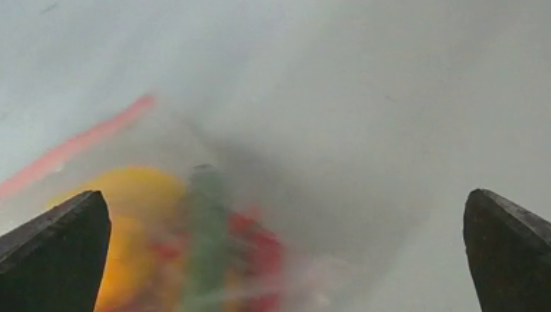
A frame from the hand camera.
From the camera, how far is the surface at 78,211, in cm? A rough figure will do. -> 13 centimeters
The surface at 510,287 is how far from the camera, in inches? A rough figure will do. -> 5 inches
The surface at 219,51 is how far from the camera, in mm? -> 616 millimeters
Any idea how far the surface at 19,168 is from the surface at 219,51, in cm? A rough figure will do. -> 23 centimeters
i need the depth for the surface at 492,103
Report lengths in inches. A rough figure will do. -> 20 inches
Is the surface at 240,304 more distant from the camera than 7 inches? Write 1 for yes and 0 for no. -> 1
